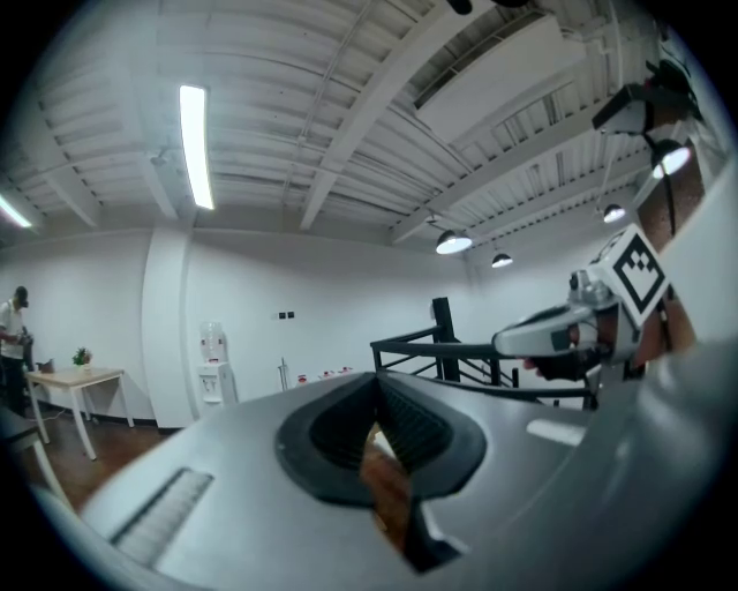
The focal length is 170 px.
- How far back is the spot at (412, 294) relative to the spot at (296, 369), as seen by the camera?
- 1.39 m.
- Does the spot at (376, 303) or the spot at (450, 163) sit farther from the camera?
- The spot at (376, 303).
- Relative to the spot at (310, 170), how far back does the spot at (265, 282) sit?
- 0.39 m.
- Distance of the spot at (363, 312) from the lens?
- 2.80 m.
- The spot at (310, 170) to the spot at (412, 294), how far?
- 2.78 m.
